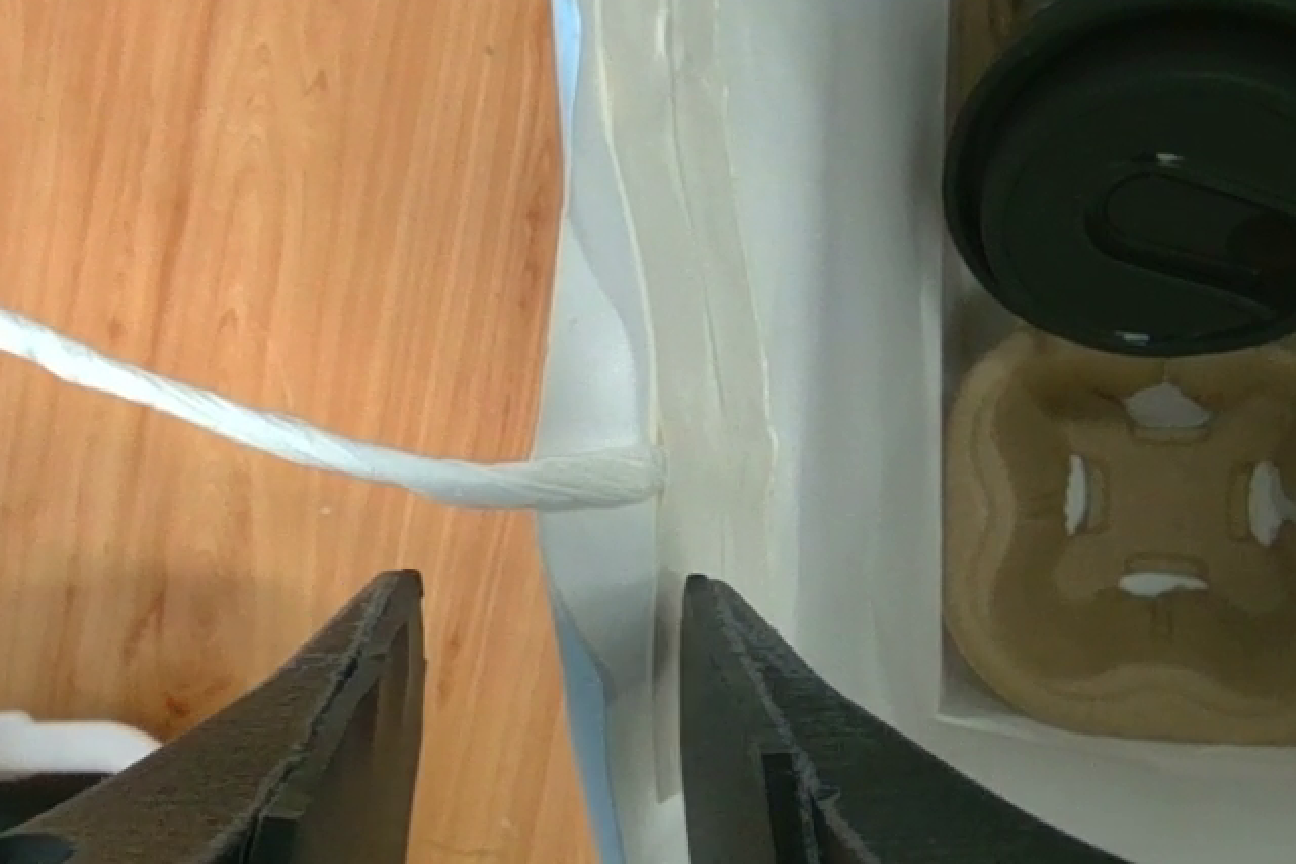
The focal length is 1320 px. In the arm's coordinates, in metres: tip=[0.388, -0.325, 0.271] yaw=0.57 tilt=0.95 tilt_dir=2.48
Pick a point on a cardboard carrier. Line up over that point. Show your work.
Cardboard carrier: at (1183, 514)
Spot straight below the gripper: (551, 618)
Error right in the image ≈ 0.067 m
Error up in the image ≈ 0.005 m
Image right, in the arm's axes = (cos(yaw), sin(yaw)) = (cos(0.57), sin(0.57)) = (0.842, 0.540)
Image up, in the arm's axes = (-sin(yaw), cos(yaw)) = (-0.540, 0.842)
Move = error right × image right + error up × image up = 0.067 × (0.842, 0.540) + 0.005 × (-0.540, 0.842) = (0.054, 0.040) m
Goal = tip + move = (0.388, -0.325) + (0.054, 0.040) = (0.442, -0.285) m
Distance to move = √(0.054² + 0.040²) = 0.067 m
Lined up before the move (within 0.02 m)? 0.067 ≥ 0.02, so no
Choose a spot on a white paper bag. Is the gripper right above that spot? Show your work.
White paper bag: at (766, 168)
Spot straight below the gripper: (551, 618)
Error right in the image ≈ 0.008 m
Error up in the image ≈ 0.063 m
Image right, in the arm's axes = (cos(yaw), sin(yaw)) = (cos(0.57), sin(0.57)) = (0.842, 0.540)
Image up, in the arm's axes = (-sin(yaw), cos(yaw)) = (-0.540, 0.842)
Move = error right × image right + error up × image up = 0.008 × (0.842, 0.540) + 0.063 × (-0.540, 0.842) = (-0.027, 0.057) m
Goal = tip + move = (0.388, -0.325) + (-0.027, 0.057) = (0.361, -0.268) m
Distance to move = √((-0.027)² + 0.057²) = 0.063 m
Lined up (within 0.02 m)? 0.063 ≥ 0.02, so no
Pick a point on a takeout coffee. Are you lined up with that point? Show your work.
Takeout coffee: at (1183, 104)
Spot straight below the gripper: (551, 618)
Error right in the image ≈ 0.065 m
Error up in the image ≈ 0.085 m
Image right, in the arm's axes = (cos(yaw), sin(yaw)) = (cos(0.57), sin(0.57)) = (0.842, 0.540)
Image up, in the arm's axes = (-sin(yaw), cos(yaw)) = (-0.540, 0.842)
Move = error right × image right + error up × image up = 0.065 × (0.842, 0.540) + 0.085 × (-0.540, 0.842) = (0.009, 0.107) m
Goal = tip + move = (0.388, -0.325) + (0.009, 0.107) = (0.397, -0.218) m
Distance to move = √(0.009² + 0.107²) = 0.107 m
Lined up (within 0.02 m)? 0.107 ≥ 0.02, so no
